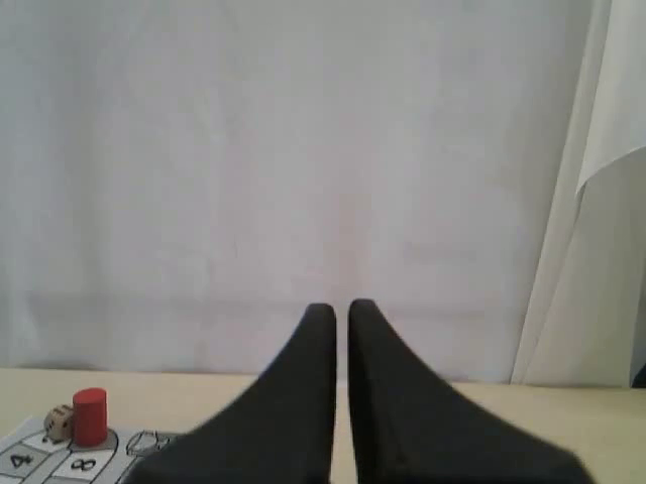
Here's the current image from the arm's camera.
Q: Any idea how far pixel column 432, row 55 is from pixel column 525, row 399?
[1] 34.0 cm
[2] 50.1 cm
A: 2
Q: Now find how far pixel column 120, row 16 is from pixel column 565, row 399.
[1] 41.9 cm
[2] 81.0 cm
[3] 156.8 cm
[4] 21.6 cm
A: 2
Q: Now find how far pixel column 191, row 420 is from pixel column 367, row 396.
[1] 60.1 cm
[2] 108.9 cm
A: 1
